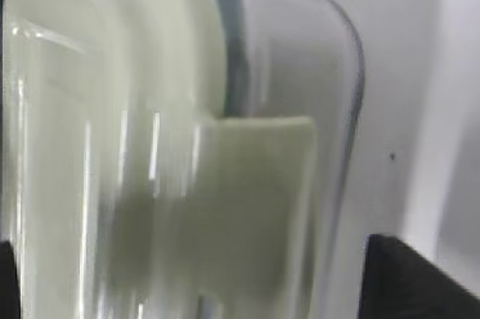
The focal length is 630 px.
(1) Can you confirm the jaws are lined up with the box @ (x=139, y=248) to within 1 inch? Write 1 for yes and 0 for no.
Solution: 1
